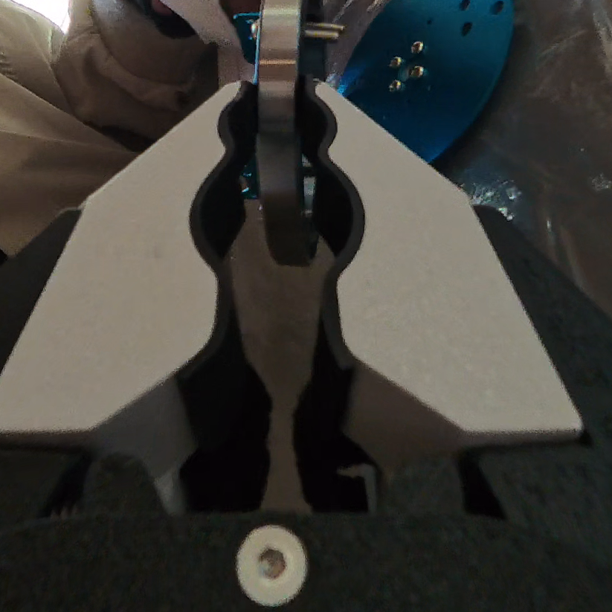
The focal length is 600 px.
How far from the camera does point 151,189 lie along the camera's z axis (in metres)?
0.096

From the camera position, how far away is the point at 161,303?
0.080 meters

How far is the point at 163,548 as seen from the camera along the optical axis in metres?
0.057

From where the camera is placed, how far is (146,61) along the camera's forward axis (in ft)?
1.177

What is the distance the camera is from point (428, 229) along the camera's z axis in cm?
9.1

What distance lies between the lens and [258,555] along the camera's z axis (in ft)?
0.193

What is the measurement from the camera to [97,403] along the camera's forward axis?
7.0cm

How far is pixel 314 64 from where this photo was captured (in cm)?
14.6
